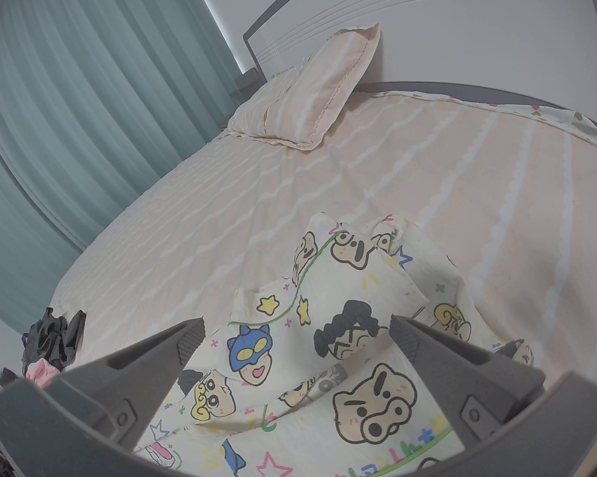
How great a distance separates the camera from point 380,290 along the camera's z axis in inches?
4.83

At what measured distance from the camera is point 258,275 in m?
0.226

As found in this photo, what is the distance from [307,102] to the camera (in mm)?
394

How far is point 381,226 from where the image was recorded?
0.582 ft

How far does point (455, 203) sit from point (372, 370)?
0.629 feet

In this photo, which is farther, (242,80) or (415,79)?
(242,80)

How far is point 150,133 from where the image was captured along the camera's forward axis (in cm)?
100.0

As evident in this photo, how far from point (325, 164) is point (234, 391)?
0.330m

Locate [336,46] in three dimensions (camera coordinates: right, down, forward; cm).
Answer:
(10.9, -51.1, 38.3)

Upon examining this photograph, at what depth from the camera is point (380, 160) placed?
277 mm

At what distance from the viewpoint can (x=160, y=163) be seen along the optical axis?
3.709ft

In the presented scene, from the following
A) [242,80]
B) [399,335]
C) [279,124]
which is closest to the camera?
[399,335]

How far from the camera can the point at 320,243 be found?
16.6cm

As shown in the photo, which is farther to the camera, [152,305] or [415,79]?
[415,79]

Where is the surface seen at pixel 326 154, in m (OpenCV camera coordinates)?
(0.053, -0.155, 0.345)

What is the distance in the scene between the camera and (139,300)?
28.3 cm

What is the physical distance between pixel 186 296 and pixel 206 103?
1469 millimetres

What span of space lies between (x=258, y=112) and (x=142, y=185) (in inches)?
44.08

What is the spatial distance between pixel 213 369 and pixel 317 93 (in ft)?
1.741

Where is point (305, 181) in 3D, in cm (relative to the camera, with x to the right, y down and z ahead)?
(1.1, -9.2, 31.2)

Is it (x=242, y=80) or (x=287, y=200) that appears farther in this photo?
(x=242, y=80)

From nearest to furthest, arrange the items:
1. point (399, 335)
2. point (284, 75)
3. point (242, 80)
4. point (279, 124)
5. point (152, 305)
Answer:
point (399, 335)
point (152, 305)
point (279, 124)
point (284, 75)
point (242, 80)

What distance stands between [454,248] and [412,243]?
0.171 feet
